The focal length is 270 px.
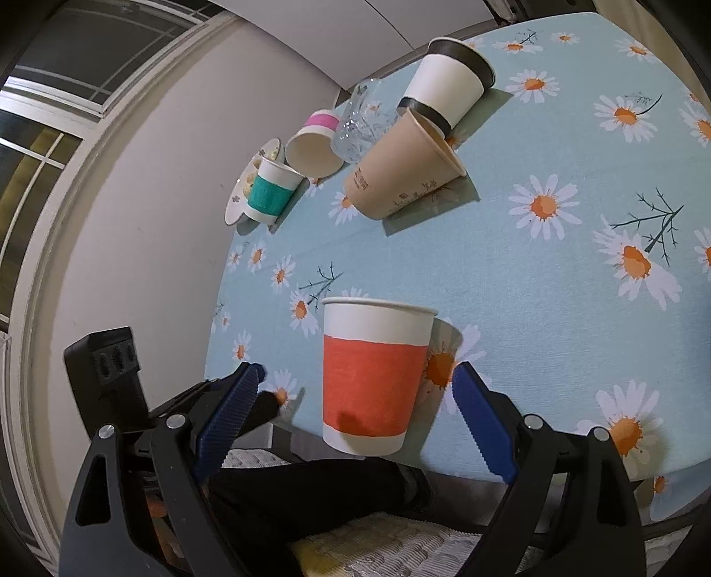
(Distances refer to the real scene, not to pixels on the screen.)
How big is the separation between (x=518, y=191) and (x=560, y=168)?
0.041 metres

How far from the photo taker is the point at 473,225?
0.182m

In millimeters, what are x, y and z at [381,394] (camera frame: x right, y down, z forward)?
(16, 55, 144)

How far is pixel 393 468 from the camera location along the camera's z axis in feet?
1.523

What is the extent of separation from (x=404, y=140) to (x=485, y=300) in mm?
124

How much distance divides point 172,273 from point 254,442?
61.4 centimetres

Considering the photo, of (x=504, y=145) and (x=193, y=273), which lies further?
(x=193, y=273)

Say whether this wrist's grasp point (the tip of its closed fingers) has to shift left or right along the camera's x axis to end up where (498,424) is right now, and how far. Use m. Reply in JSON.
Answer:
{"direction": "right", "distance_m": 0.045}

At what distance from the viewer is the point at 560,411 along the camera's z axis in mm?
109

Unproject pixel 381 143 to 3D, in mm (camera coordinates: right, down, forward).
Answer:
(23, -117, 187)

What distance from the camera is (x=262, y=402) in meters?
0.146

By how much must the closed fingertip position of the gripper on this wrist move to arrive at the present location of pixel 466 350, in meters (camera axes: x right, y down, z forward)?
(0.072, -0.001, 0.034)

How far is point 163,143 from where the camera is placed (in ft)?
2.047

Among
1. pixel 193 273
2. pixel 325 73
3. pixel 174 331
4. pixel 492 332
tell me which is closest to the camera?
pixel 492 332

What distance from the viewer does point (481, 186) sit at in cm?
18.5

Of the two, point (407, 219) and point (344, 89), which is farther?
point (344, 89)

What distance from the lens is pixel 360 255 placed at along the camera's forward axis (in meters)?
0.257

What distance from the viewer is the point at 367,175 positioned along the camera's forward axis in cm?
19.9

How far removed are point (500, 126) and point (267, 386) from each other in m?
0.369

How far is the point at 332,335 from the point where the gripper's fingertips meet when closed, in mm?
31

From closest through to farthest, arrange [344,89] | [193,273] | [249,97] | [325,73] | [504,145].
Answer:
[504,145]
[193,273]
[249,97]
[325,73]
[344,89]

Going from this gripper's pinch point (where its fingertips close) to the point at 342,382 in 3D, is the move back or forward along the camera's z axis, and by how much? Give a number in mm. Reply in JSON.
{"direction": "forward", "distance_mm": 21}

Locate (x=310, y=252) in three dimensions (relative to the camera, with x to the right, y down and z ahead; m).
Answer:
(-0.049, -0.050, 0.318)

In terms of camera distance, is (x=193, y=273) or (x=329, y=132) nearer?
(x=329, y=132)

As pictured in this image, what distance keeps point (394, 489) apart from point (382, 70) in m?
1.810

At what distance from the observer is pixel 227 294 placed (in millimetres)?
477

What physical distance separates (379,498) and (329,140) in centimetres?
58.0
